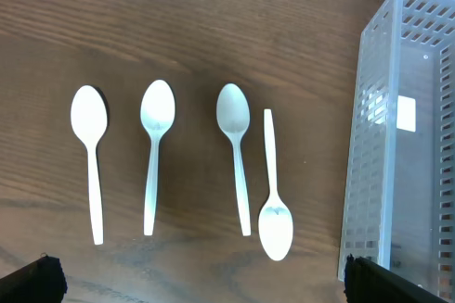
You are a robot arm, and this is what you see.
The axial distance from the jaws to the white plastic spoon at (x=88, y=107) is 25.0 cm.
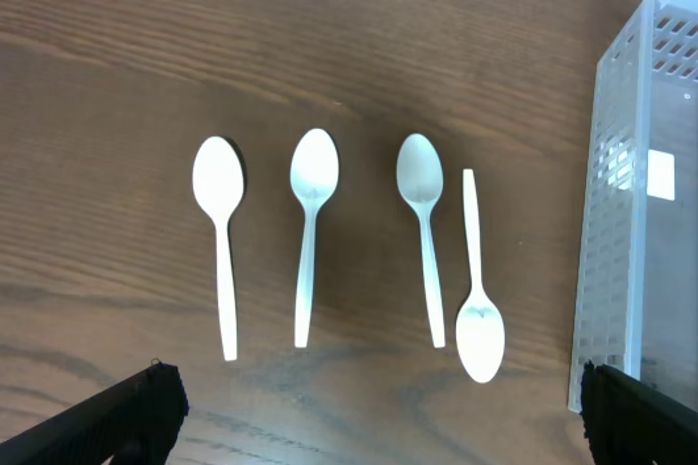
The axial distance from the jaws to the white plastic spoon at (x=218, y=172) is 24.6 cm.
